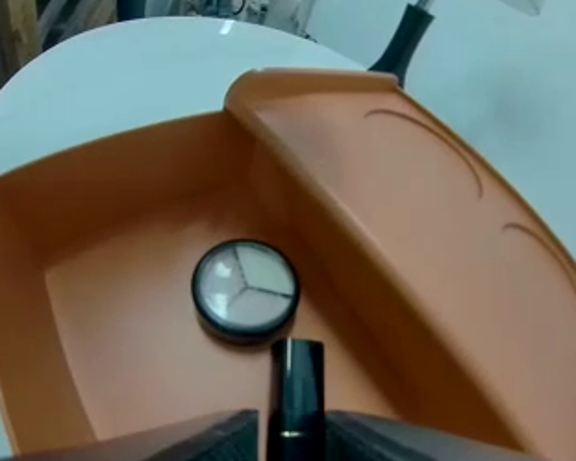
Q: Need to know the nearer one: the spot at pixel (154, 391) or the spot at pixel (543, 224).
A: The spot at pixel (154, 391)
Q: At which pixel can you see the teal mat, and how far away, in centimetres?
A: This image doesn't seem to have a teal mat in it.
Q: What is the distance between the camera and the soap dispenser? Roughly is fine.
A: I can't spot any soap dispenser.
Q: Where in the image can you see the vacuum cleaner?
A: I don't see any vacuum cleaner in this image.
